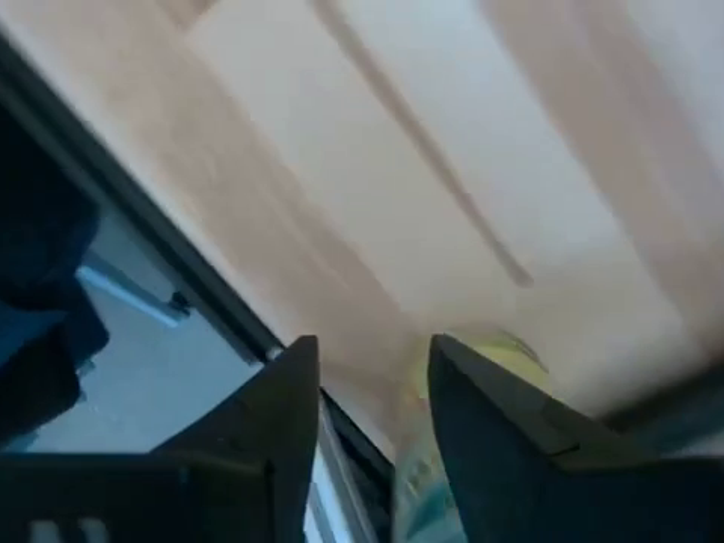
Q: distance from camera to the surface at 293,287 (centimeters)? Reply in plain English.
A: That's 20.7 cm.
Q: distance from camera to the surface at 589,278 (centimeters)? Reply in plain English.
A: That's 20.4 cm.
Q: distance from camera to the surface at 9,62 (centimeters)? Reply in plain English.
A: That's 17.1 cm.
Q: distance from camera to the surface at 576,67 (centimeters)? Reply in plain English.
A: That's 17.4 cm.
Q: distance from camera to the surface at 61,80 (centimeters)? Reply in plain English.
A: That's 17.4 cm.
Q: distance from camera to the surface at 343,95 (centimeters)? Reply in plain English.
A: That's 17.7 cm.
Q: Find the depth of the surface at 257,429. I need it in centimeters. Reply in plain English.
A: Depth: 6.3 cm.
